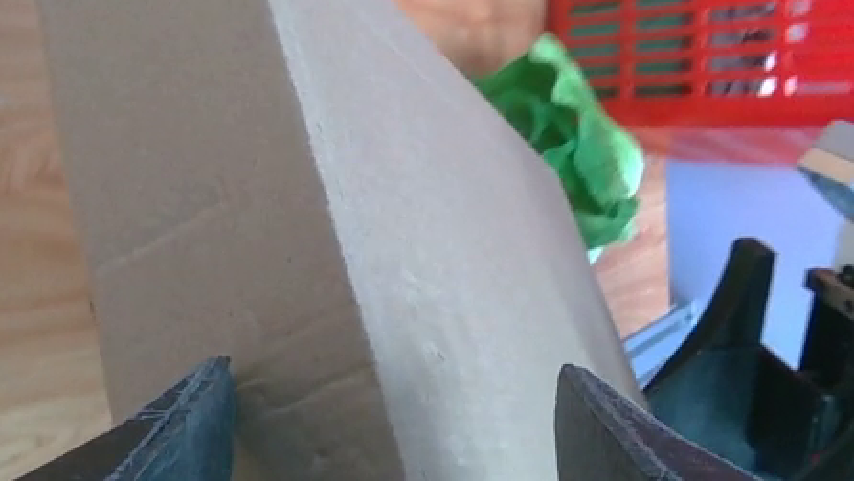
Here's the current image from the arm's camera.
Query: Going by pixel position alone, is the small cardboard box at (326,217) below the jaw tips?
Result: no
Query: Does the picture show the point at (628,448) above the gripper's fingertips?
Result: no
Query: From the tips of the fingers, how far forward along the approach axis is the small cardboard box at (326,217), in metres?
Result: ~0.025 m
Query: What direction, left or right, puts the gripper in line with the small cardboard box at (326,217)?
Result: left
